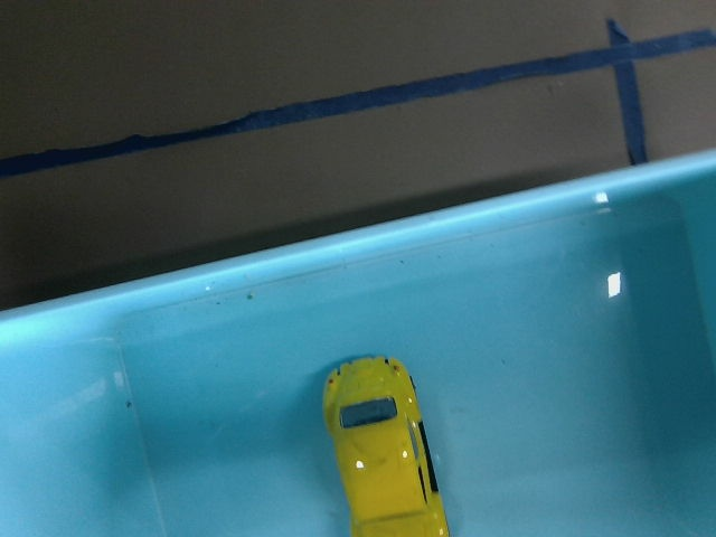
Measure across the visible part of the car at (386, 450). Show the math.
True span ≈ 4.5 cm
Endpoints: (338, 462), (426, 442)
Span in the image = sqrt((426 - 338)^2 + (462 - 442)^2) = 90 px
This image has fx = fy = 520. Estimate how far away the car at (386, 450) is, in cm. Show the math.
Depth = focal length * true span / span in the image = 520 * 4.5 / 90 = 26.0 cm
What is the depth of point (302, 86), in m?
0.273
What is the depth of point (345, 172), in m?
0.273
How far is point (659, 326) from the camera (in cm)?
26.3
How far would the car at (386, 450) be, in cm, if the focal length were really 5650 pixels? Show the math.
Depth = focal length * true span / span in the image = 5650 * 4.5 / 90 = 282.5 cm
